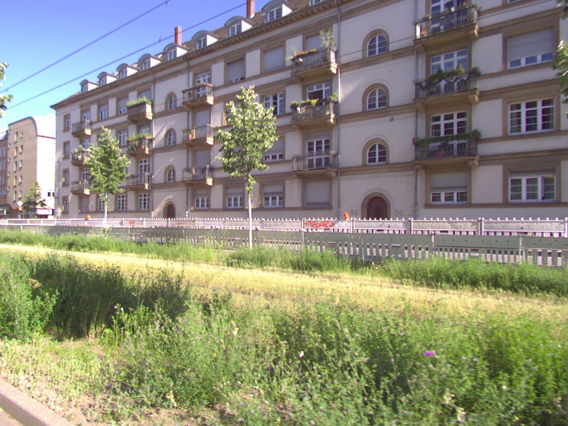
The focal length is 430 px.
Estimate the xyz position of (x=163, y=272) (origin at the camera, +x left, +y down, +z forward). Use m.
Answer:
(3.31, 1.59, 11.41)

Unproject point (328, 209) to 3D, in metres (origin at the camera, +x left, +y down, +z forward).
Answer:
(-2.71, -0.21, 27.36)

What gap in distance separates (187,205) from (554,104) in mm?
24983

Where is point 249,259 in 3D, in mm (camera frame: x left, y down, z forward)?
(1125, 1450, 13694)

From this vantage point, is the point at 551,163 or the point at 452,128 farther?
the point at 452,128

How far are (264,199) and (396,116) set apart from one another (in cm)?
1049

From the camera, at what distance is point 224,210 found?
32.7m

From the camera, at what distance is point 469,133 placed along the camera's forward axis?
22.9 m

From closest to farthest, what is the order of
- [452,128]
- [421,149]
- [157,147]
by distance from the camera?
[421,149] < [452,128] < [157,147]

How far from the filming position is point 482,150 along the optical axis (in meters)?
22.6

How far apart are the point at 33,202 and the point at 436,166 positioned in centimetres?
6158

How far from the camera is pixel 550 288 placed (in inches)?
371

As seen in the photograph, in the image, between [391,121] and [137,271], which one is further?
[391,121]

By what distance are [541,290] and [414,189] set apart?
15465mm

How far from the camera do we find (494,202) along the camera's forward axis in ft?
73.0

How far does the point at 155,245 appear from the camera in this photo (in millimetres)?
19735

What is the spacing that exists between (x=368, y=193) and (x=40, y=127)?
66.9 meters

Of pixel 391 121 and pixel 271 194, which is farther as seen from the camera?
pixel 271 194

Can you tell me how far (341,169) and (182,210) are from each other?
48.8ft

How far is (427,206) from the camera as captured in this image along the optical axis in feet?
78.7

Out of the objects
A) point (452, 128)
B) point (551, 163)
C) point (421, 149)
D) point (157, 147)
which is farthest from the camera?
point (157, 147)

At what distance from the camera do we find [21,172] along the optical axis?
72793mm

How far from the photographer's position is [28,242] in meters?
23.1
